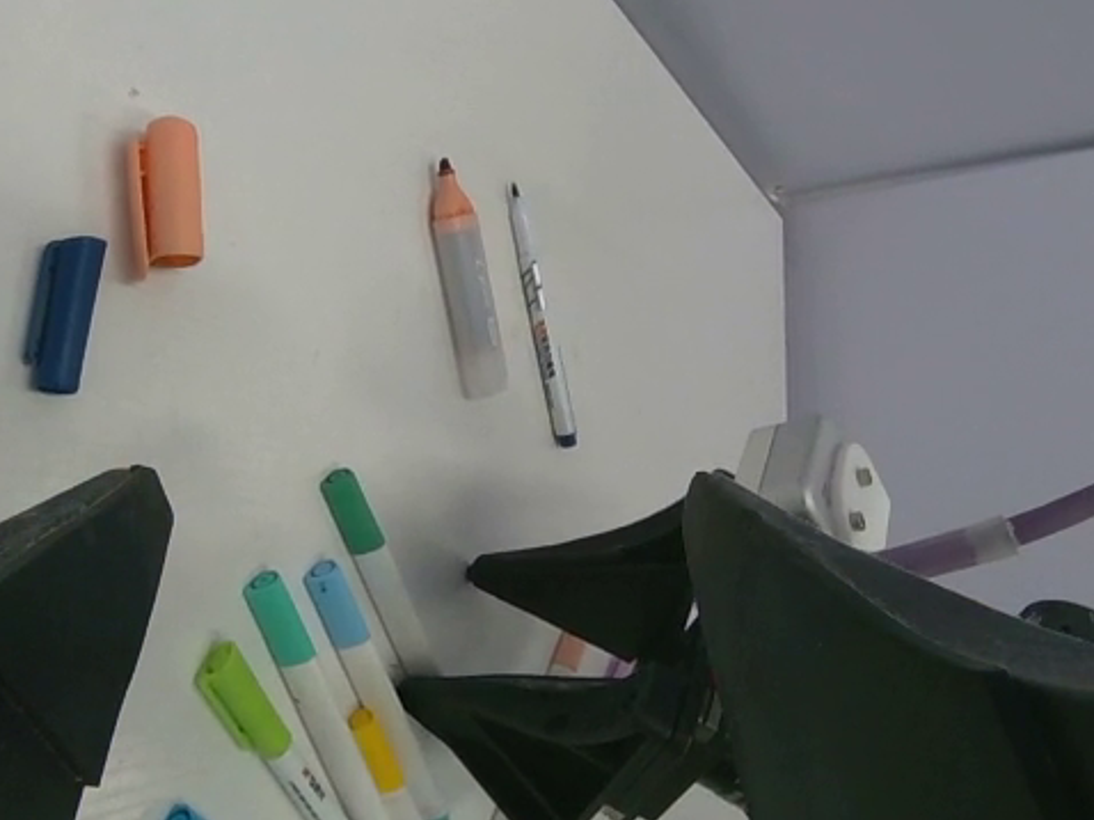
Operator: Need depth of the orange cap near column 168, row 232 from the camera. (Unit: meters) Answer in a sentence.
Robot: The orange cap near column 168, row 232 appears at a camera distance of 0.245 m.
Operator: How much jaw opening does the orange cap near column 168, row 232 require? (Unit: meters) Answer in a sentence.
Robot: To grasp the orange cap near column 168, row 232, the gripper must open about 0.019 m.
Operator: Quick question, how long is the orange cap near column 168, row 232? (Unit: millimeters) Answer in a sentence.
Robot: The maximum extent of the orange cap near column 168, row 232 is roughly 41 mm.
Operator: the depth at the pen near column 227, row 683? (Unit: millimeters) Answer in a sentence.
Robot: The z-distance from the camera to the pen near column 227, row 683 is 264 mm.
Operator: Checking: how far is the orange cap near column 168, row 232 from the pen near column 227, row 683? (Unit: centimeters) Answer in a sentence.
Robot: The direct distance between the orange cap near column 168, row 232 and the pen near column 227, row 683 works out to 13.2 cm.
